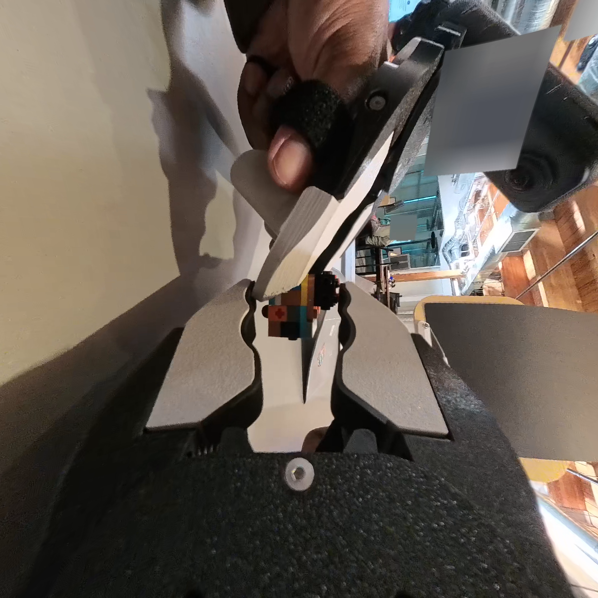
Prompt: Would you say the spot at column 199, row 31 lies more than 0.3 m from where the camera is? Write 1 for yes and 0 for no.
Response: 0

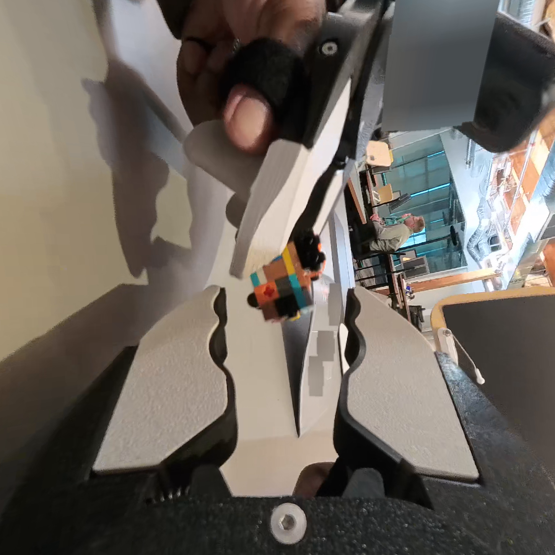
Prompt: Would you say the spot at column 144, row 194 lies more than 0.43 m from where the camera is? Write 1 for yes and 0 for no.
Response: 0

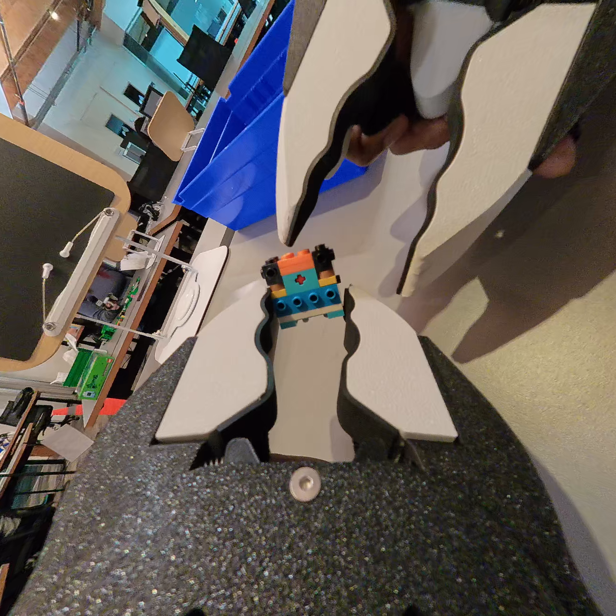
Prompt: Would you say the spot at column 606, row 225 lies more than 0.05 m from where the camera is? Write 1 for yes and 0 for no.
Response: 1

